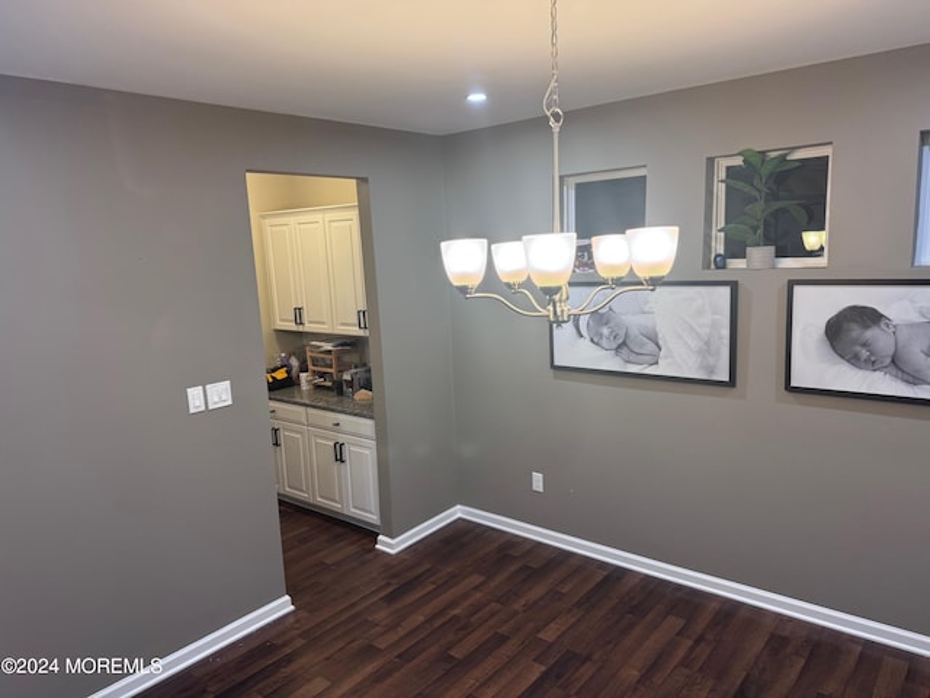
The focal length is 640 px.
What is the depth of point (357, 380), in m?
4.434
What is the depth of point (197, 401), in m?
2.938
